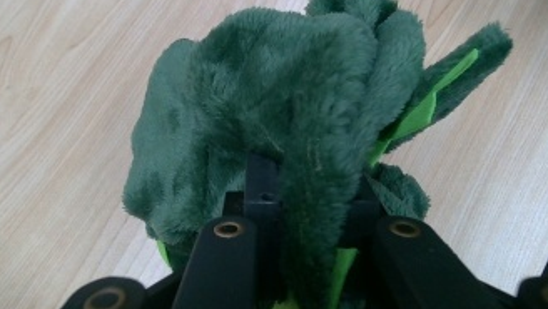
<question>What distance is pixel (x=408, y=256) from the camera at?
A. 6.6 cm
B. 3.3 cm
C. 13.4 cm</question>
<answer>A.</answer>
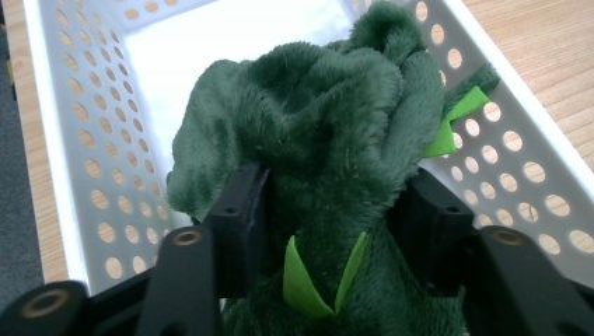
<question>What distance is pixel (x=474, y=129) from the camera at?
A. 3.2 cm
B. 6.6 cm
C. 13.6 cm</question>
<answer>C.</answer>
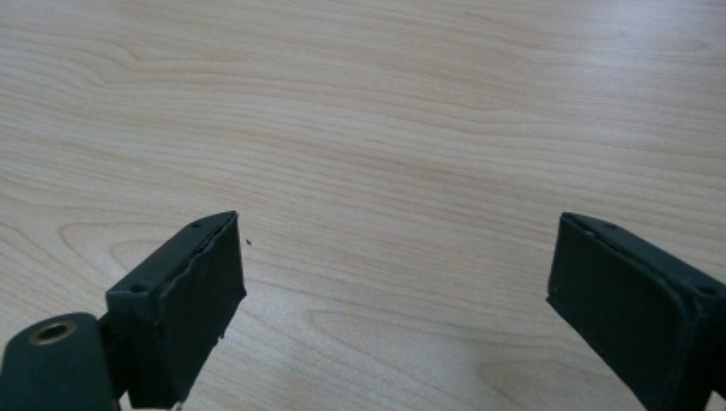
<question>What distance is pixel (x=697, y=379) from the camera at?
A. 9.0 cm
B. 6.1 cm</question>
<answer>B.</answer>
